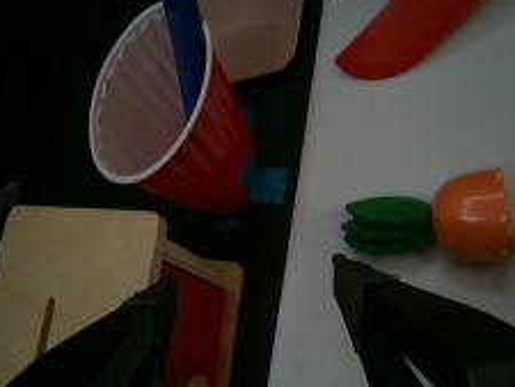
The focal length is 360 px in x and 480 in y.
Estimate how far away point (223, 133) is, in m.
0.223
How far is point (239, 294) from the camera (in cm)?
26.3
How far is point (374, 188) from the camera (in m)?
0.238
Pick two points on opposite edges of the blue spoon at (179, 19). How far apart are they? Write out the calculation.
Physical size ≈ 2.1 cm
Edges: (167, 22), (201, 15)
Size in pixels = √((201 − 167)² + (22 − 15)²) = 35 px
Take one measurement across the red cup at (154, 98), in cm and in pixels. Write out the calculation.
Physical size ≈ 10.4 cm
Edges: (97, 78), (248, 132)
Size in pixels = √((248 − 97)² + (132 − 78)²) = 160 px
